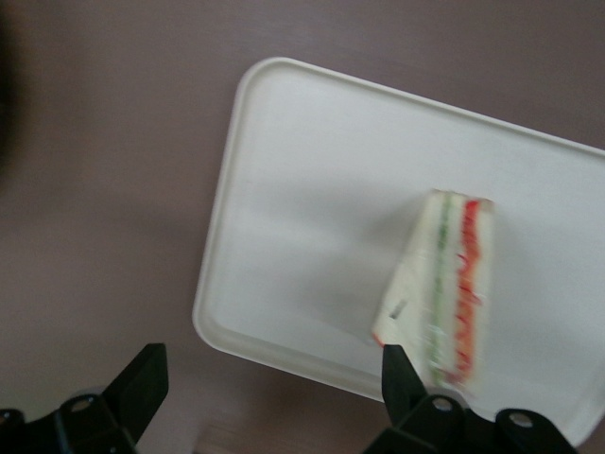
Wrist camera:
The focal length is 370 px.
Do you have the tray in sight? Yep.
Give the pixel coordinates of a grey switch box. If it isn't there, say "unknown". unknown
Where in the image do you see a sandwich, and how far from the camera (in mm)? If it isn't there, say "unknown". (448, 285), 247 mm
